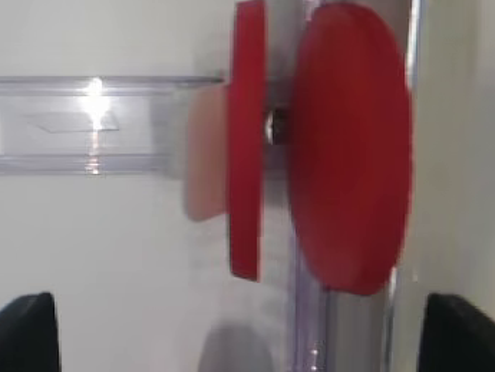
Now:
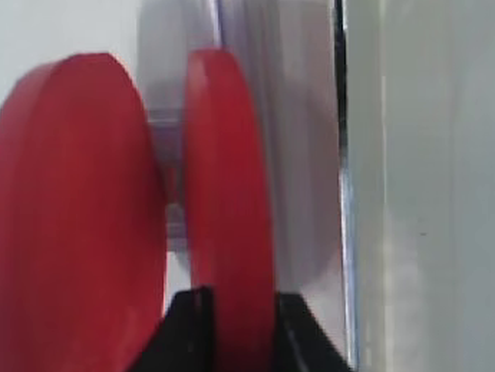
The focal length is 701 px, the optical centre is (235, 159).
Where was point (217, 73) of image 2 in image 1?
[356, 8]
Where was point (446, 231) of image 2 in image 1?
[452, 172]
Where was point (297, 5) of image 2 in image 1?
[364, 0]
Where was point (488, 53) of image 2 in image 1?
[487, 43]
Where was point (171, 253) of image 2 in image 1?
hidden
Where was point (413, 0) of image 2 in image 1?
[441, 3]
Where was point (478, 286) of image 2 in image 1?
[471, 215]
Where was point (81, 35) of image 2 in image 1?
[207, 11]
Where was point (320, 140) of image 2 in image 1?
hidden
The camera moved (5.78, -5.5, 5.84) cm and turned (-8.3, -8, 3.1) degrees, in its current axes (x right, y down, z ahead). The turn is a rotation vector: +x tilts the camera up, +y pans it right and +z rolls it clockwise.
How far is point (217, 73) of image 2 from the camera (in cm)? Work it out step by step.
In image 1: (356, 8)
Lens distortion: small
With the camera's turn undone = (356, 8) rotated by (8.3, 8, -3.1) degrees = (456, -120)
Disparity in x = 456 - 217 = 239 px
Pixels from centre = 456 - 235 = 221 px
Depth = (focal length × move right - pixels from centre × move ahead) / disparity = (701 × 5.78 - 221 × 5.84) / 239 = (4051.78 - 1290.64) / 239 = 2761.14 / 239 = 11.6 cm
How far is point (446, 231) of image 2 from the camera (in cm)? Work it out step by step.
In image 1: (452, 172)
Lens distortion: small
With the camera's turn undone = (452, 172) rotated by (8.3, 8, -3.1) degrees = (565, 52)
Disparity in y = 52 - 231 = -179 px
Pixels from centre = 52 - 159 = -107 px
Depth = (focal length × move down - pixels from centre × move ahead) / disparity = (701 × (-5.5) - (-107) × 5.84) / (-179) = (-3855.5 - (-624.88)) / (-179) = -3230.62 / (-179) = 18.0 cm
